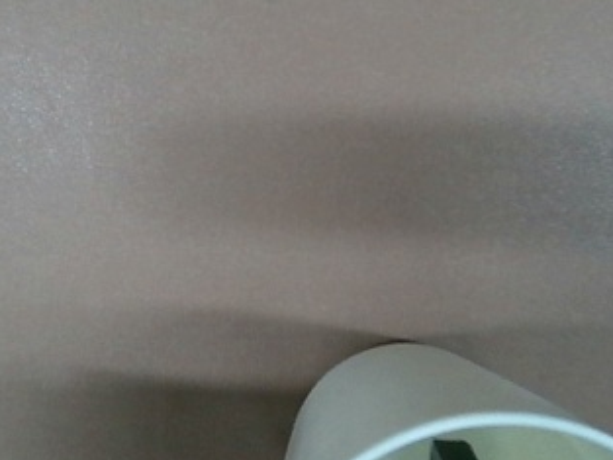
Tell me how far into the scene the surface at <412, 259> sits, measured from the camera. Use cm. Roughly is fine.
roughly 20 centimeters
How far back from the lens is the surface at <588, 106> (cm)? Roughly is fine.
roughly 20 centimeters
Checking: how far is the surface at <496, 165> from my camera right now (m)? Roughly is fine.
roughly 0.20 meters
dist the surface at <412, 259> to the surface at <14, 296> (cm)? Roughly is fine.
roughly 10 centimeters
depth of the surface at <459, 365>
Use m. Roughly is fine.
roughly 0.18 meters
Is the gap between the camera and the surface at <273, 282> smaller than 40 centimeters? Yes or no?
yes
